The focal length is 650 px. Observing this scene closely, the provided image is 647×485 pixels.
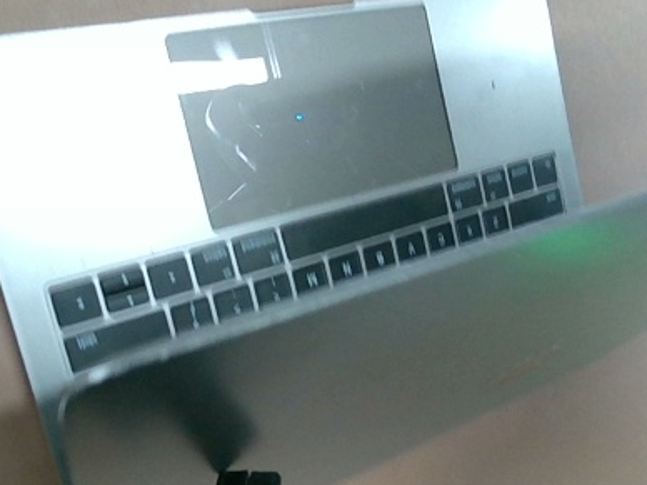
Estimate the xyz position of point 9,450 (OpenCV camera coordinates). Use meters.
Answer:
(-0.113, 0.075, 0.223)

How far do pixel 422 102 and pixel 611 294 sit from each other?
0.395ft

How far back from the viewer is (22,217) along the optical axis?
0.734 ft

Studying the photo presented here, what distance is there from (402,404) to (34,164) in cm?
16.4

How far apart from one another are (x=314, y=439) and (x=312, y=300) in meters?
0.082

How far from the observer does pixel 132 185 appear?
24.3 centimetres

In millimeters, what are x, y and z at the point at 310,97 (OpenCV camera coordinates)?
(-6, -62, 279)

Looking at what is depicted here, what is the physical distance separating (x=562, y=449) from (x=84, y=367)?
0.890ft

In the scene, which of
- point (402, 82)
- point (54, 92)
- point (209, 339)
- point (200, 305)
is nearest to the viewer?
point (209, 339)

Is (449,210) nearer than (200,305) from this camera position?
No

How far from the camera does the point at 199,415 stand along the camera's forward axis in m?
0.167

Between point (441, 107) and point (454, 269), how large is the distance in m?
0.146

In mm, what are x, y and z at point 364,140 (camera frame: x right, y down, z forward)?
(18, -45, 292)

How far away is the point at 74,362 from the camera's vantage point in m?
0.232

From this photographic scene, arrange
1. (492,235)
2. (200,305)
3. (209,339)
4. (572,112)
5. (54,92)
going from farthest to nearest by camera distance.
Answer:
(572,112), (492,235), (200,305), (54,92), (209,339)

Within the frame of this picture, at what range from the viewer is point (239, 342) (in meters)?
0.154

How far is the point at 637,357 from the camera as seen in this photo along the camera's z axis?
1.317ft

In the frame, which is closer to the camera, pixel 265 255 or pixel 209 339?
pixel 209 339

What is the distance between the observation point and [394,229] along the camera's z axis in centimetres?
30.0

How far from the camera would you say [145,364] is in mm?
142

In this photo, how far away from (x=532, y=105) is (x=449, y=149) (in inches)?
2.44

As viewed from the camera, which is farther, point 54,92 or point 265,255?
point 265,255

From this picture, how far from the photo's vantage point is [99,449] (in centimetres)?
15.5
